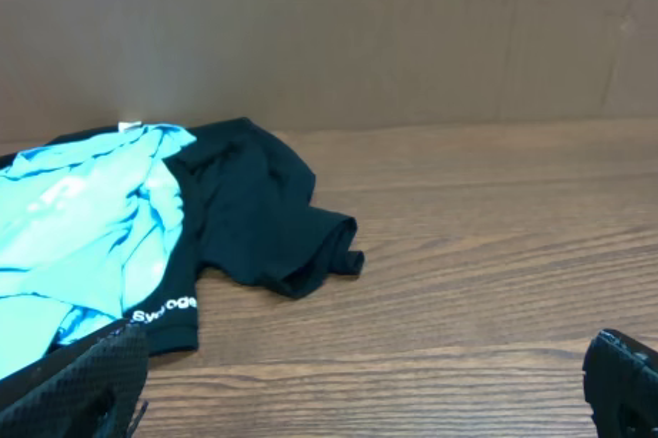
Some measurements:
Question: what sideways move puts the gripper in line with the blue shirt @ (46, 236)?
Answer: left: 25.6 cm

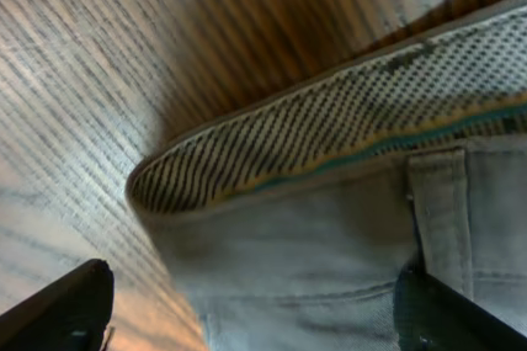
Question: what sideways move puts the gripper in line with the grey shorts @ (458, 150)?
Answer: right: 4.7 cm

